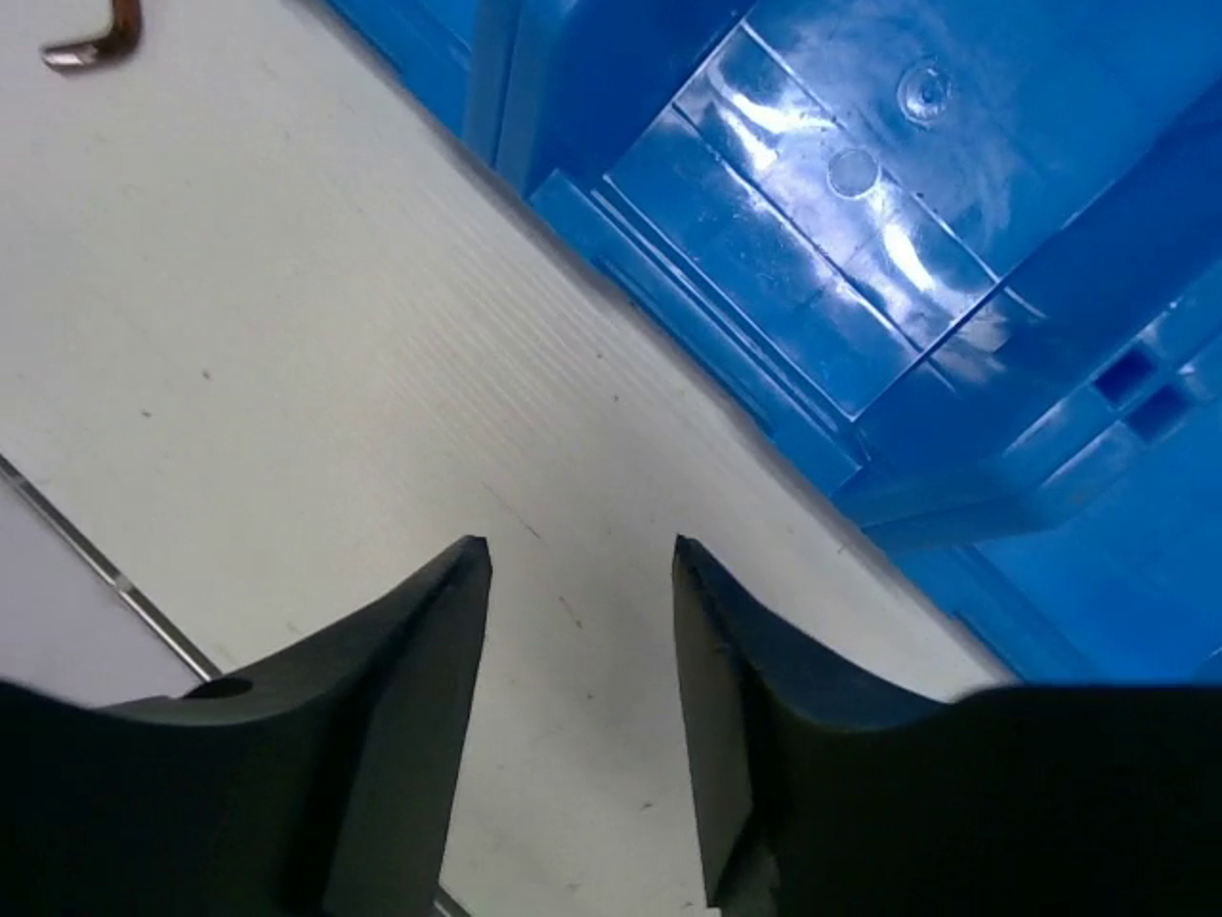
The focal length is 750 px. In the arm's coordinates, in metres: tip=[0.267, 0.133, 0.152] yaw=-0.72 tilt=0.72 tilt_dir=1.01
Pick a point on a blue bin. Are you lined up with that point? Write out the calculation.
Blue bin: at (923, 220)
Spot straight below the gripper: (647, 449)
Offset right in the picture ≈ 0.093 m
Offset up in the picture ≈ 0.082 m
Picture right, in the arm's axes = (cos(yaw), sin(yaw)) = (cos(-0.72), sin(-0.72)) = (0.752, -0.659)
Picture up, in the arm's axes = (-sin(yaw), cos(yaw)) = (0.659, 0.752)
Move = offset right × picture right + offset up × picture up = 0.093 × (0.752, -0.659) + 0.082 × (0.659, 0.752) = (0.124, 0.000) m
Target = tip + move = (0.267, 0.133) + (0.124, 0.000) = (0.391, 0.133) m
Distance to move = √(0.124² + 0.000²) = 0.124 m
Lined up (within 0.02 m)? 0.124 ≥ 0.02, so no
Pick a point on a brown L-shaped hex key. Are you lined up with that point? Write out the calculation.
Brown L-shaped hex key: at (104, 48)
Spot straight below the gripper: (647, 449)
Offset right in the picture ≈ -0.210 m
Offset up in the picture ≈ 0.148 m
Picture right, in the arm's axes = (cos(yaw), sin(yaw)) = (cos(-0.72), sin(-0.72)) = (0.752, -0.659)
Picture up, in the arm's axes = (-sin(yaw), cos(yaw)) = (0.659, 0.752)
Move = offset right × picture right + offset up × picture up = -0.210 × (0.752, -0.659) + 0.148 × (0.659, 0.752) = (-0.060, 0.250) m
Target = tip + move = (0.267, 0.133) + (-0.060, 0.250) = (0.207, 0.383) m
Distance to move = √((-0.060)² + 0.250²) = 0.257 m
Lined up (within 0.02 m)? 0.257 ≥ 0.02, so no
